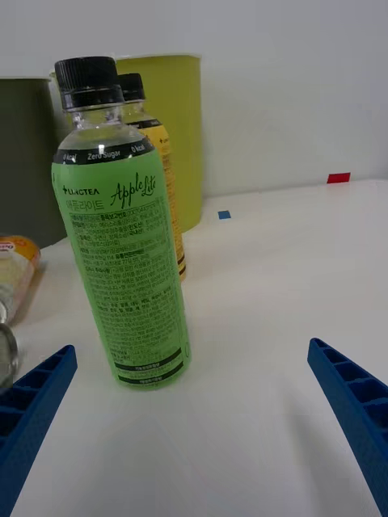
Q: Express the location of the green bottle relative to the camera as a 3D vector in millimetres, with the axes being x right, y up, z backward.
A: [-38, 13, -168]
